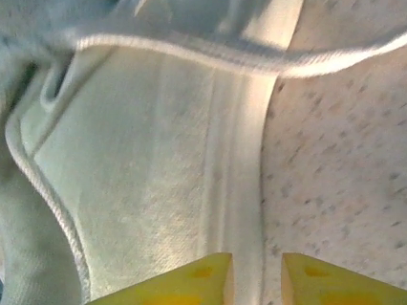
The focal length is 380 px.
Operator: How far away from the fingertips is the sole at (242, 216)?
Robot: 0.053 m
